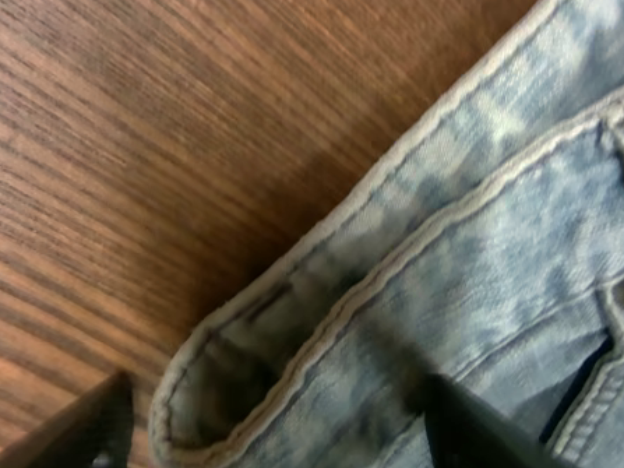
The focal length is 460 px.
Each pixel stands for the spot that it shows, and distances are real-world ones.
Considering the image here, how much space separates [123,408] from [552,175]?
0.09 metres

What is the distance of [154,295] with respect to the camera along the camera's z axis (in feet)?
0.29

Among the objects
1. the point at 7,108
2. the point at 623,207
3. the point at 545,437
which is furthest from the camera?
the point at 545,437

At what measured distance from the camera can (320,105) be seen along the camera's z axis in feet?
0.27

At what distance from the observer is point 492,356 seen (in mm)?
98

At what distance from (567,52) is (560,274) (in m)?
0.04

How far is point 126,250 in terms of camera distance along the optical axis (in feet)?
0.27

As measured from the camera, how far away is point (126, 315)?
0.287ft

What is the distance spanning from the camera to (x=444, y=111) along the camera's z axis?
8.2 cm

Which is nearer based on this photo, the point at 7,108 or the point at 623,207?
the point at 7,108

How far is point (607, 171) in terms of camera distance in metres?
0.09

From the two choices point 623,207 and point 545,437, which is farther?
point 545,437

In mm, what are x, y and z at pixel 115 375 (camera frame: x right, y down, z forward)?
(-39, 28, 87)

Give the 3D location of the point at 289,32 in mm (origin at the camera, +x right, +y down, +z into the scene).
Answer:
(-4, -34, 77)

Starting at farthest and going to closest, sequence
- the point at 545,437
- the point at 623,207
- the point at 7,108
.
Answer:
the point at 545,437 → the point at 623,207 → the point at 7,108

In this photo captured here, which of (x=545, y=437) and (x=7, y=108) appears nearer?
(x=7, y=108)

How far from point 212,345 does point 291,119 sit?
0.04m

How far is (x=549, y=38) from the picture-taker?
8.1cm

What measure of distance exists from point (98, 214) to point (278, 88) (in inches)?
1.55

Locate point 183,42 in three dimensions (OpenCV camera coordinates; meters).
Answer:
(-0.021, -0.031, 0.073)

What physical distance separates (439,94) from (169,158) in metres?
0.05

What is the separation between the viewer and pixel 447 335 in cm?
9.0

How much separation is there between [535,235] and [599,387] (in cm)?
5.5
